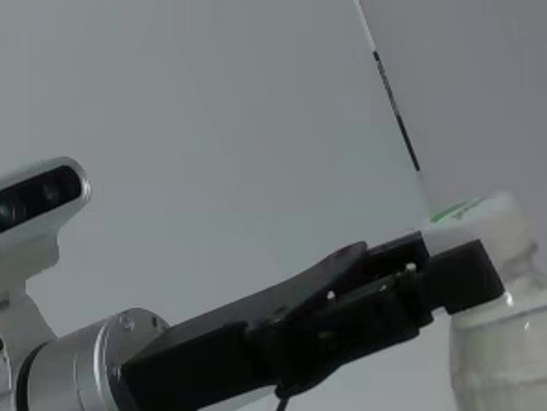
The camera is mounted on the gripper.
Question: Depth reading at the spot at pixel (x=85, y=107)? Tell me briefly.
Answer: Maybe 89.9 cm.

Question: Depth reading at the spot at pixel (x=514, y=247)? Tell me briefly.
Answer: Maybe 37.3 cm.

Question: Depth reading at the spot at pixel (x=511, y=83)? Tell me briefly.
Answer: Maybe 83.6 cm.

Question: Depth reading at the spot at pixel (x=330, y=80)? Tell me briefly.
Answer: Maybe 97.1 cm.

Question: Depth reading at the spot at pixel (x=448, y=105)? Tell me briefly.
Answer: Maybe 91.9 cm.

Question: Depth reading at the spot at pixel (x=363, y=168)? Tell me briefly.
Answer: Maybe 98.4 cm.

